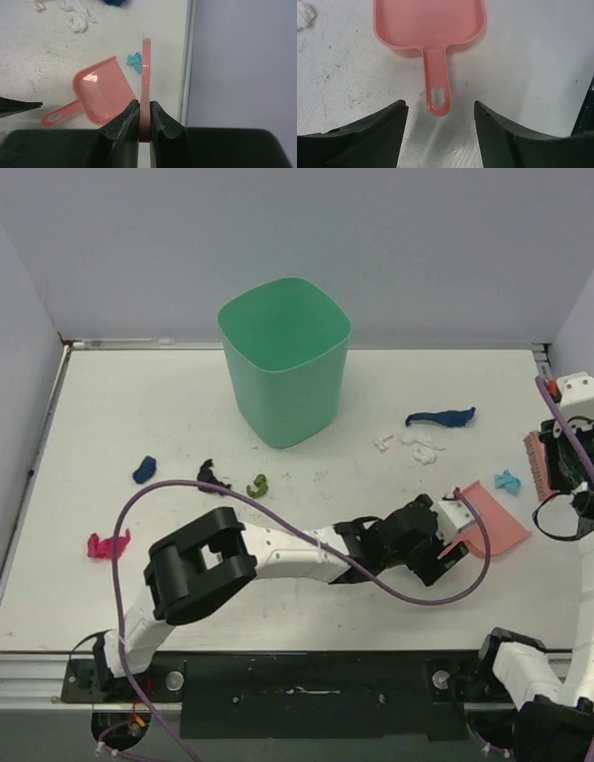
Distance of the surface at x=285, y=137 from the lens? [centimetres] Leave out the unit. 22.6
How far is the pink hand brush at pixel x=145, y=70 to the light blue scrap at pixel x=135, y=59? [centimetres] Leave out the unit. 23.2
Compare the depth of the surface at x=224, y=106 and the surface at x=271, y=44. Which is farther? surface at x=224, y=106
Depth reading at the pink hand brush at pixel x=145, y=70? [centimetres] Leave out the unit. 16.8
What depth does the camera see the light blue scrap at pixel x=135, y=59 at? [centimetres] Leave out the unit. 39.3
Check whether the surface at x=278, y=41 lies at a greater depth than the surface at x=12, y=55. no
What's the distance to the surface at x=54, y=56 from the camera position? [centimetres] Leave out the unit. 35.5
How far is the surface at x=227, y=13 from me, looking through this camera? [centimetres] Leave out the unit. 37.5
